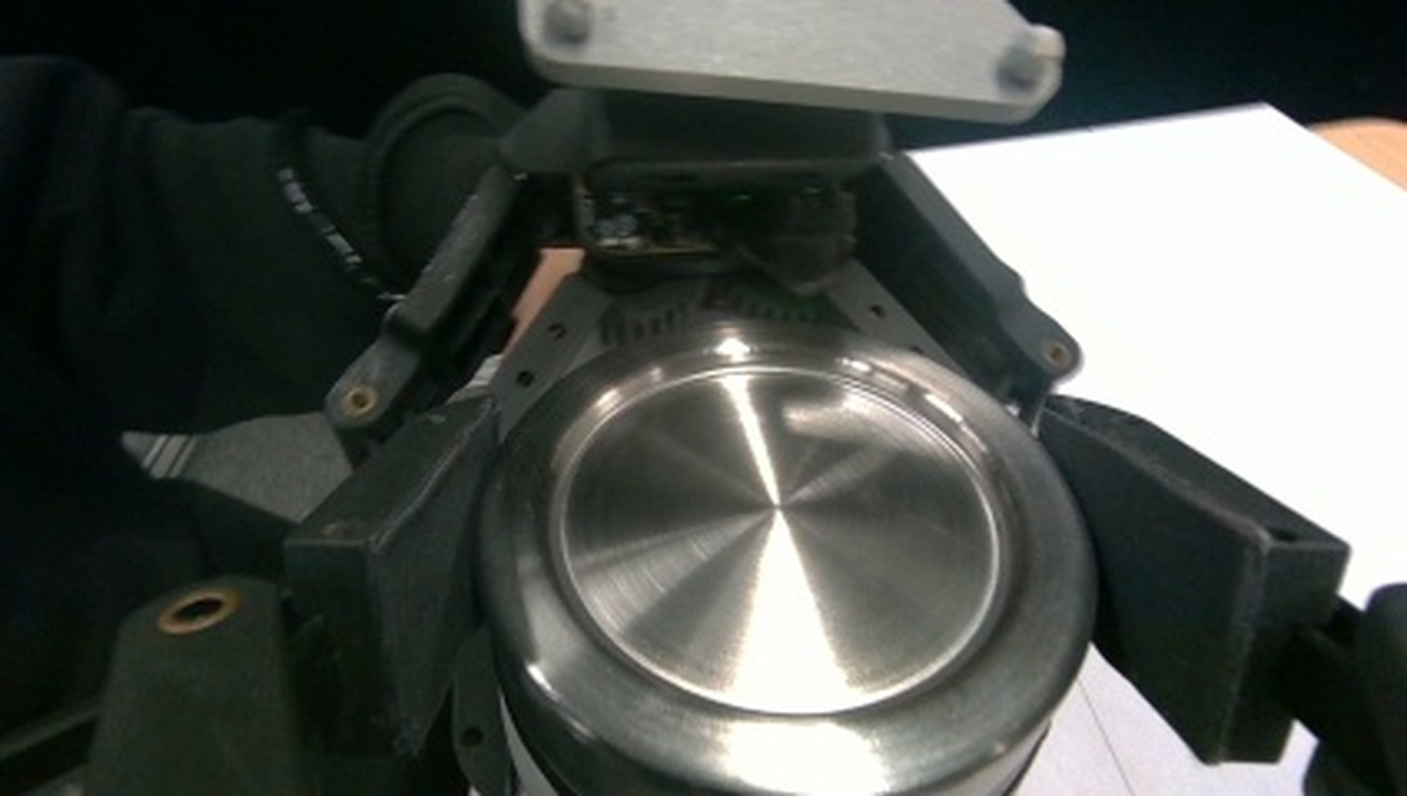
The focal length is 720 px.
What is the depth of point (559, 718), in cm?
6.2
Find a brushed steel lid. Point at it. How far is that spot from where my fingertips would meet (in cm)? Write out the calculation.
Where the fingertips would meet: pixel (759, 439), depth ≈ 11.2 cm
Brushed steel lid: pixel (788, 575), depth ≈ 7.1 cm
Forward = object depth - fingertip depth = 7.1 - 11.2 = -4.1 cm
Right of the fingertips ≈ 0.0 cm
Down from the fingertips ≈ 1.1 cm
Straight-line distance = √(forward² + right² + down²) = √((-4.1)² + 0.0² + 1.1²) = 4.2 cm
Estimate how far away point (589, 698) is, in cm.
6.2
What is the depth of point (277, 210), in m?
0.253
